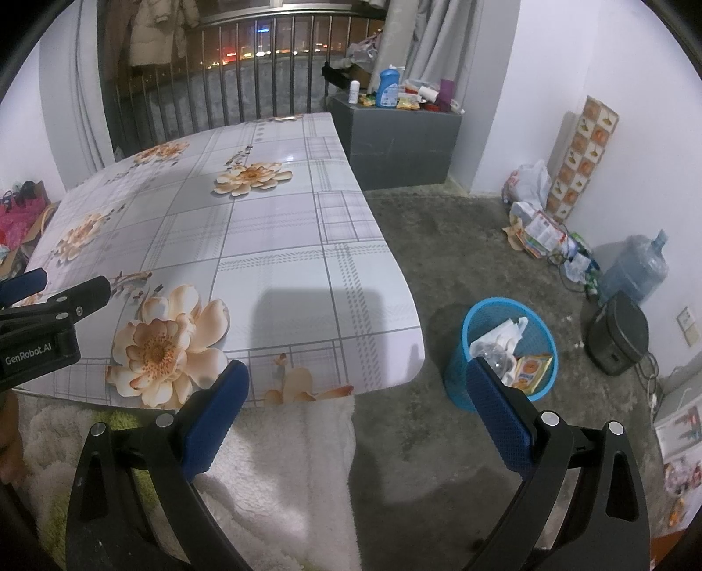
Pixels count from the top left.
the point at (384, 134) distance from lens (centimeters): 100.3
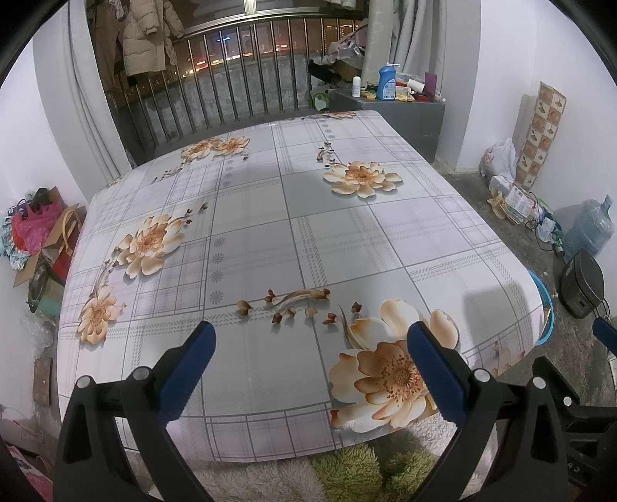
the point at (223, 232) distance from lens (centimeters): 27.9
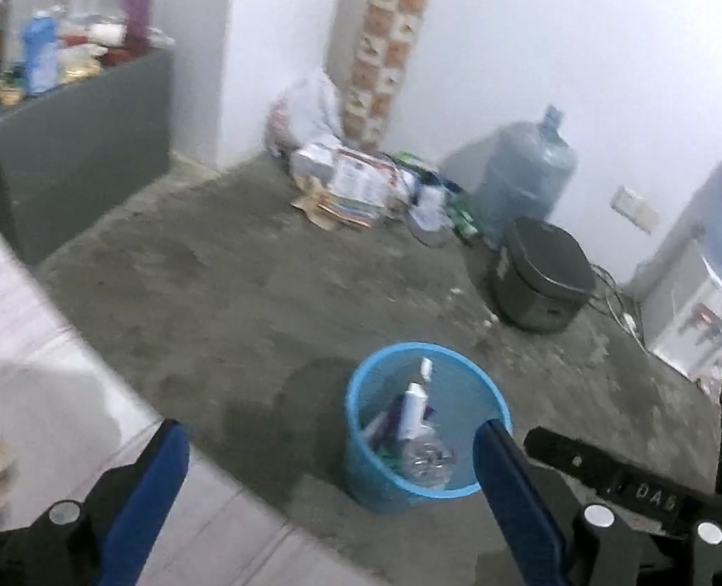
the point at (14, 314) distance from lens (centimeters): 24.1
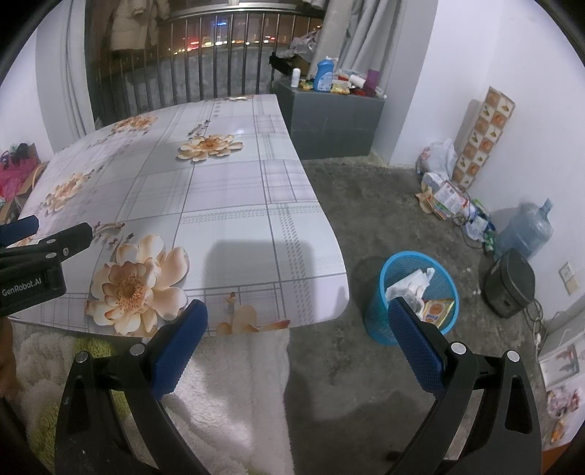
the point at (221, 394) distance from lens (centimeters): 15.9
